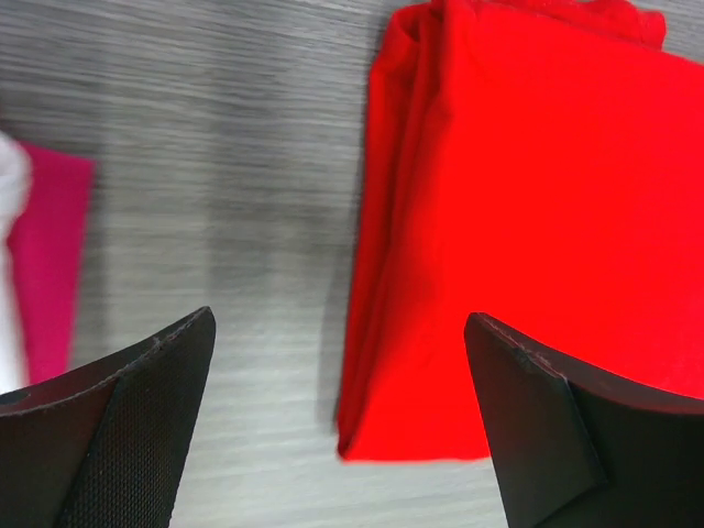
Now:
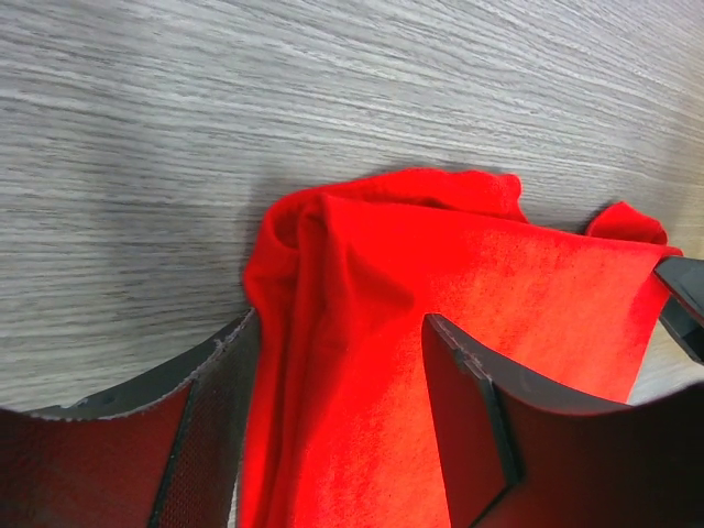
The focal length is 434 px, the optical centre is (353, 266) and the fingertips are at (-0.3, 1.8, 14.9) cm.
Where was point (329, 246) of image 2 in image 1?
[445, 36]
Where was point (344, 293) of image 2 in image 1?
[455, 78]
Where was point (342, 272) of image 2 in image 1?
[455, 59]
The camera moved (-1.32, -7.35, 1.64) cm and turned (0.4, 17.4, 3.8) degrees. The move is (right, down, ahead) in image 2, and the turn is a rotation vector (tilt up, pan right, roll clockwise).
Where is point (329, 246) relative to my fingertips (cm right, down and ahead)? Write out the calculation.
In image 1: (445, 36)
Lens distortion: small
With the camera's turn undone = (445, 36) rotated by (-0.4, -17.4, -3.8) degrees = (297, 42)
Shift in y = 42 - 246 = -204 px
Pixels from centre = 42 - 266 = -224 px
Depth = (focal length · move down - pixels from centre · move ahead) / shift = (434 · (-7.35) - (-224) · 1.64) / (-204) = (-3189.9 - (-367.36)) / (-204) = -2822.54 / (-204) = 13.8 cm
Right of the camera = (x - centre x) · depth / focal length = (329 - 353) · 13.8 / 434 = -0.8 cm
Down from the camera = (y - centre y) · depth / focal length = (246 - 266) · 13.8 / 434 = -0.6 cm
From the fingertips = (right, down, depth) - fingertips = (-0.8, -0.6, 13.8) - (-0.3, 1.8, 14.9) = (-0.5, -2.4, -1.1) cm
Between the fingers? no
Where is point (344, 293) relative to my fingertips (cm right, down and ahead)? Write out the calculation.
In image 1: (455, 78)
Lens distortion: small
With the camera's turn undone = (455, 78) rotated by (-0.4, -17.4, -3.8) degrees = (309, 83)
Shift in y = 83 - 293 = -210 px
Pixels from centre = 83 - 266 = -183 px
Depth = (focal length · move down - pixels from centre · move ahead) / shift = (434 · (-7.35) - (-183) · 1.64) / (-210) = (-3189.9 - (-300.12)) / (-210) = -2889.78 / (-210) = 13.8 cm
Right of the camera = (x - centre x) · depth / focal length = (344 - 353) · 13.8 / 434 = -0.3 cm
Down from the camera = (y - centre y) · depth / focal length = (293 - 266) · 13.8 / 434 = 0.9 cm
From the fingertips = (right, down, depth) - fingertips = (-0.3, 0.9, 13.8) - (-0.3, 1.8, 14.9) = (0.0, -0.9, -1.1) cm
Between the fingers? maybe
